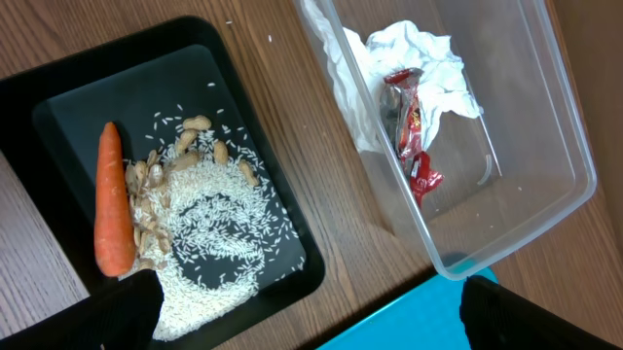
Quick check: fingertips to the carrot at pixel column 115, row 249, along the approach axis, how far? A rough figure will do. Looks like 6 inches.
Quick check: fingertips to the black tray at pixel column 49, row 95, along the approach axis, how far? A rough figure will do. Looks like 8 inches.
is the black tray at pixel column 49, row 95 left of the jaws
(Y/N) Y.
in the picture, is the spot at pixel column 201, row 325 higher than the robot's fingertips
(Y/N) N.
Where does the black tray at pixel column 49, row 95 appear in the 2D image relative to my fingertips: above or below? The black tray at pixel column 49, row 95 appears above the fingertips in the 2D image.
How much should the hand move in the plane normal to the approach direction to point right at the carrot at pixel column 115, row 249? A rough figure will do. Shift 7 inches left and 4 inches down.
